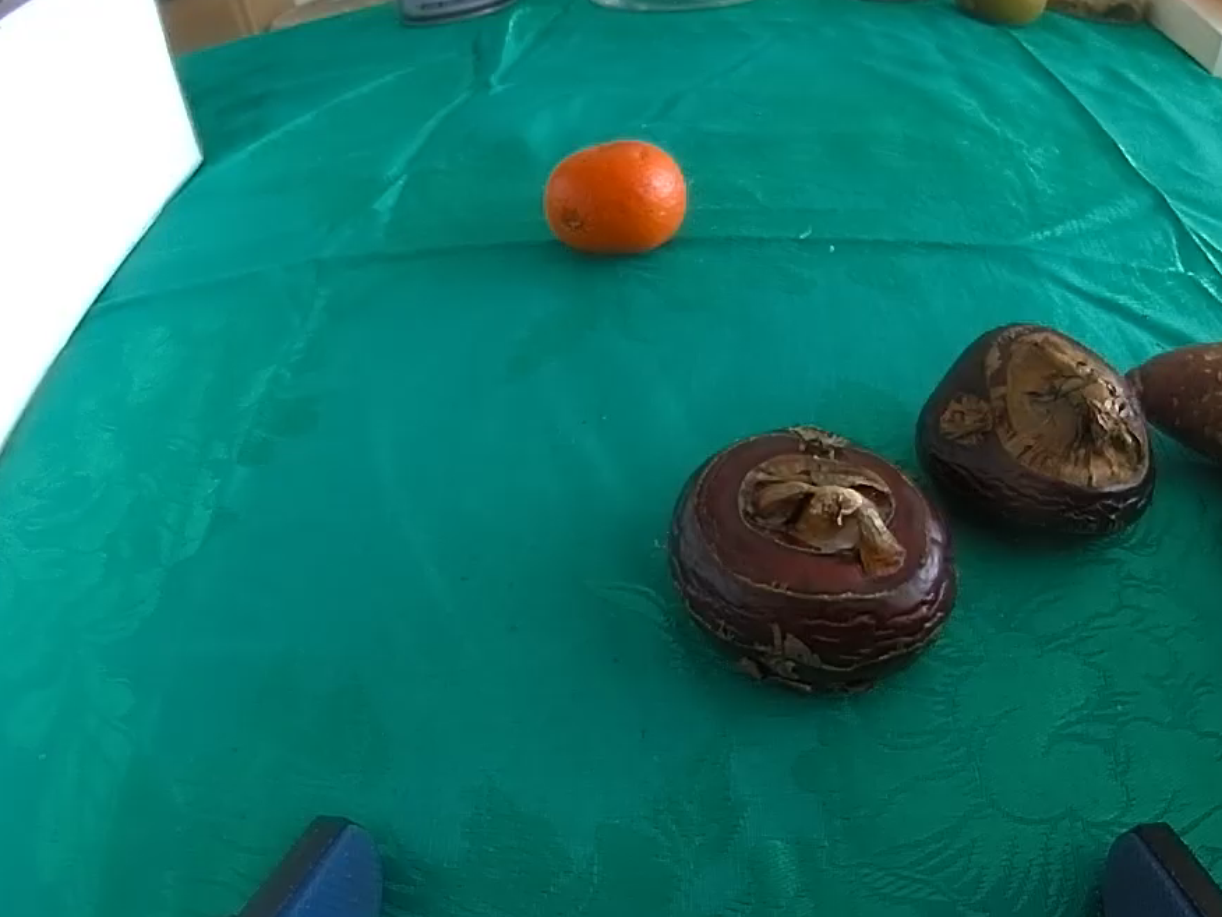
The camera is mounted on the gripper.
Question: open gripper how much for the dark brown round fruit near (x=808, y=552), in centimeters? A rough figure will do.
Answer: 4 centimeters

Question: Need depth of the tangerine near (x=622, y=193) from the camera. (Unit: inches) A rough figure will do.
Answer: 7 inches

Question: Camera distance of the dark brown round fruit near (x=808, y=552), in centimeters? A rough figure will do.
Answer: 12 centimeters

